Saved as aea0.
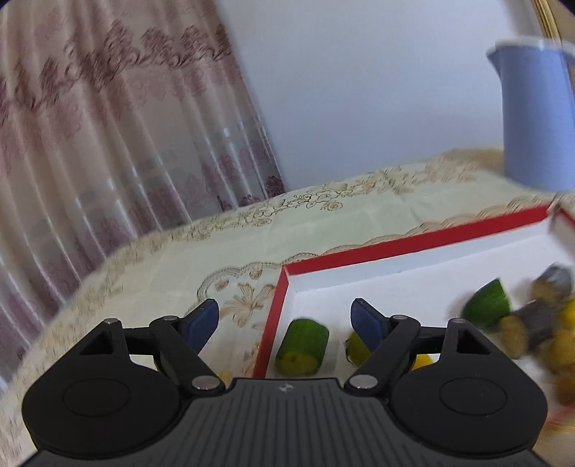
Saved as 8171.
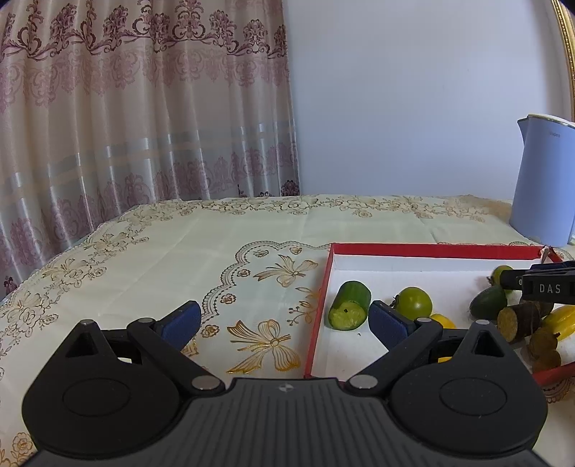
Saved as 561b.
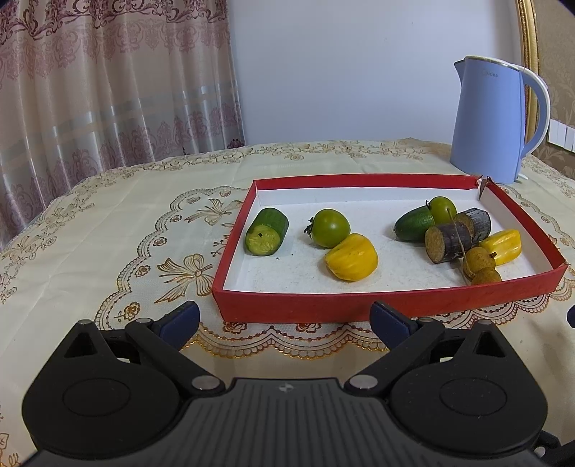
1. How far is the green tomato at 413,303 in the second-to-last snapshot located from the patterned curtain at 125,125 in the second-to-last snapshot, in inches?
Around 33.8 inches.
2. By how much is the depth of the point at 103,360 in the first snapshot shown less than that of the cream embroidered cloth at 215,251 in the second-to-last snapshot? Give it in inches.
12.8 inches.
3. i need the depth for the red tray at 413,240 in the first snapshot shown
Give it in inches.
Around 9.1 inches.
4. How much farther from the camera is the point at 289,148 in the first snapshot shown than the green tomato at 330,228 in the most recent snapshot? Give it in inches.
37.5 inches.
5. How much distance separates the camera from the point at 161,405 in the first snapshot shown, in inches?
Around 1.9 inches.
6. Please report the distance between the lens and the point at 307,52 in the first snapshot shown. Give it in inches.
Around 34.9 inches.
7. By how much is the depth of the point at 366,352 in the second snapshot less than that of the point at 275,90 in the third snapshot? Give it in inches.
34.9 inches.
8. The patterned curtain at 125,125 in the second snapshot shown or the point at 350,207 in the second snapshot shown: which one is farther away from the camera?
The patterned curtain at 125,125 in the second snapshot shown.
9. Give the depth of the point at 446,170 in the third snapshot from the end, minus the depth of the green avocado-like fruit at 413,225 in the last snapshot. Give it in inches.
7.2 inches.
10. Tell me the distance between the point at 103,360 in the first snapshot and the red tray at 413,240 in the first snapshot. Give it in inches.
Around 9.6 inches.
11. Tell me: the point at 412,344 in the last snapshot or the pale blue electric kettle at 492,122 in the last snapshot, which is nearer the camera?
The point at 412,344 in the last snapshot.
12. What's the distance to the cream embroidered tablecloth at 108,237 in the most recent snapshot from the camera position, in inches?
Around 11.9 inches.
